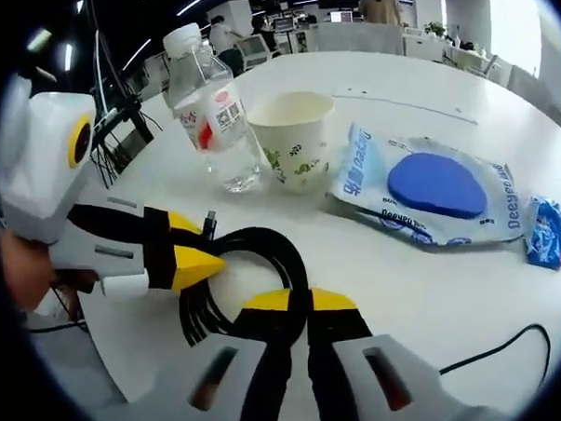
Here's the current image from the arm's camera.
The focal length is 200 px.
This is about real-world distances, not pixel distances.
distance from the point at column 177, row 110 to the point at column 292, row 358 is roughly 21.3 centimetres
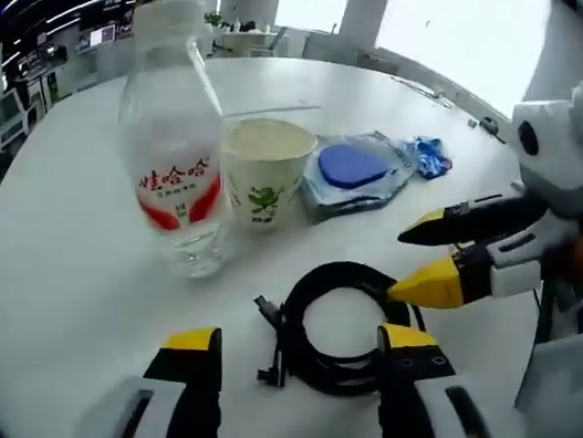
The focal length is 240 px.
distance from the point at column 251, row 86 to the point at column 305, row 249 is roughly 46.1 centimetres
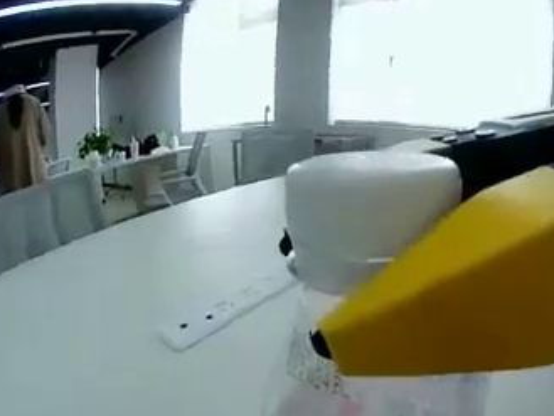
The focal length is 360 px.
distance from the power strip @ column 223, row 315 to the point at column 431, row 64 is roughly 254.4 centimetres
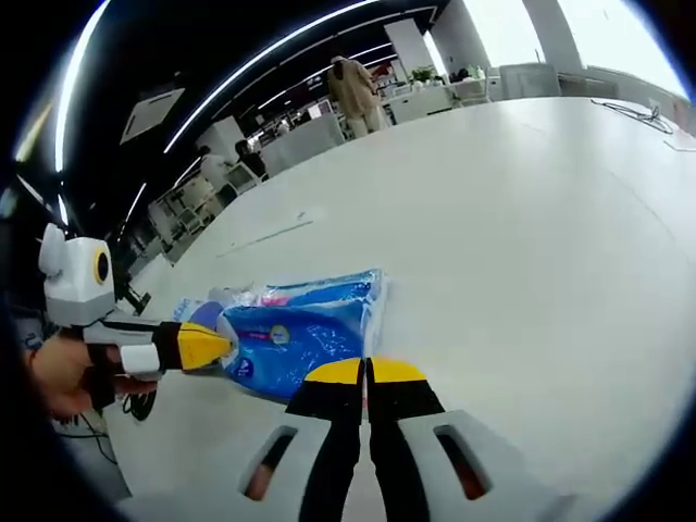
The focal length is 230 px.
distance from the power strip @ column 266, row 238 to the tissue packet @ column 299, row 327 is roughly 27.7 centimetres
